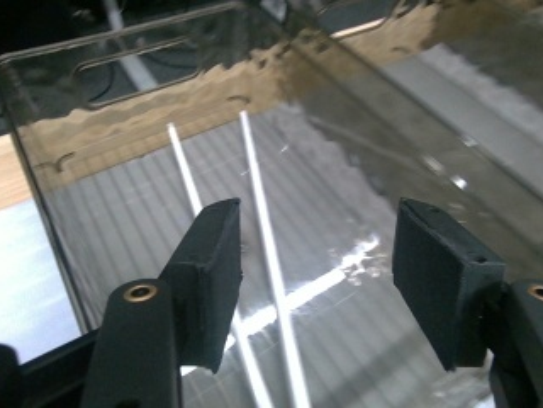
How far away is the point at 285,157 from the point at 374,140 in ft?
0.224

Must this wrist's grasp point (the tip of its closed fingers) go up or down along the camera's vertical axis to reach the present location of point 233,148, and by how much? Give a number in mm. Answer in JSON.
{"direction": "up", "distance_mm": 47}

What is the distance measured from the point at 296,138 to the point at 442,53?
0.188 meters

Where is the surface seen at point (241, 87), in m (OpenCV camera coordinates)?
(-0.023, -0.092, 0.293)

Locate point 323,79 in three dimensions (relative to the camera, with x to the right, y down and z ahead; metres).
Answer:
(0.034, -0.083, 0.243)

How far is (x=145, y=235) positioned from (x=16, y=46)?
1.414 m

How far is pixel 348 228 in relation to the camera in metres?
0.231

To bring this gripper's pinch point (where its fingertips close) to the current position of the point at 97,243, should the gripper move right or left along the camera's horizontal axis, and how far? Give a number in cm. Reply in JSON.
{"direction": "left", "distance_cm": 11.6}

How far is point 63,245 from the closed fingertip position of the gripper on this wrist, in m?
0.094

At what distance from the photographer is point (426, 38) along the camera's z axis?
1.149ft

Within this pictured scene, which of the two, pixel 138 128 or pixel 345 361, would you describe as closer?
pixel 345 361

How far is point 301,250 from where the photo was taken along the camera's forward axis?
0.724 ft

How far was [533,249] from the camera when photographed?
0.165 metres

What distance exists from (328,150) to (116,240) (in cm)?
14.7

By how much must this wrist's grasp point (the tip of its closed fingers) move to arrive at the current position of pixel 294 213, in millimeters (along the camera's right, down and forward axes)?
(1, -2, 123)

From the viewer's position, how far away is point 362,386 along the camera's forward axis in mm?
178

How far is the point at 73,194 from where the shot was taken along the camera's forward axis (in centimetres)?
24.1

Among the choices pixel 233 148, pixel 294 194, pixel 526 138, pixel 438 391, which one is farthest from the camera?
pixel 526 138

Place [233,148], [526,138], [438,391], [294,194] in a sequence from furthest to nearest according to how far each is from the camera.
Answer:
[526,138] → [233,148] → [294,194] → [438,391]

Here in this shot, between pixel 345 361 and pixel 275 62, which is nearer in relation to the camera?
pixel 345 361

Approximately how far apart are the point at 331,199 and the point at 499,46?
0.204 meters

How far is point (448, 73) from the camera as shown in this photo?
33.4 cm

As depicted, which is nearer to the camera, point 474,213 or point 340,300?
point 474,213

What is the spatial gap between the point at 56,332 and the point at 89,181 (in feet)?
0.326

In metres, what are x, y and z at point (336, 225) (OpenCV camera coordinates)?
(0.041, 0.013, 0.232)

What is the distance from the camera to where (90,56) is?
0.226m

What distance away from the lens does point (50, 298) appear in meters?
0.200
